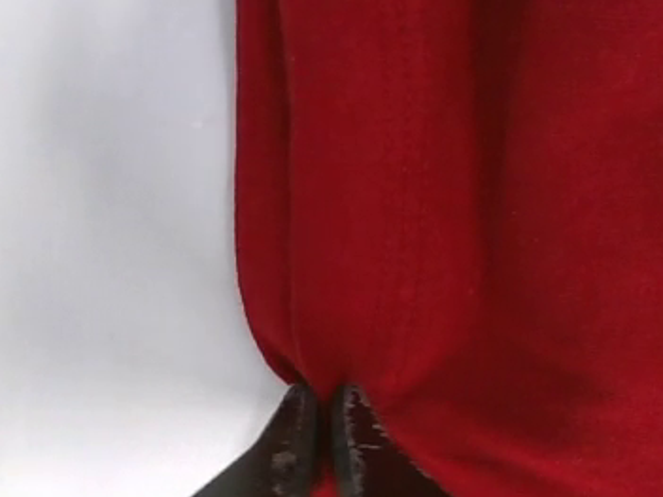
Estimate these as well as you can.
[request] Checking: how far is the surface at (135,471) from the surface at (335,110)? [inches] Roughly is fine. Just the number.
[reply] 3
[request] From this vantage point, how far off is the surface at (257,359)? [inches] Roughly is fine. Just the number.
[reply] 6
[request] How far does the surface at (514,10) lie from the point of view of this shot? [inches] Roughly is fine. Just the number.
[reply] 5
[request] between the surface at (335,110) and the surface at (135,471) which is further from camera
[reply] surface at (135,471)
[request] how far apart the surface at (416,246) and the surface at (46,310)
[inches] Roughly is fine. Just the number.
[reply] 3
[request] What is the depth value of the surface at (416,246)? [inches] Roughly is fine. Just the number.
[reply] 5
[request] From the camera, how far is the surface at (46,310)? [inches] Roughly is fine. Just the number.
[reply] 6
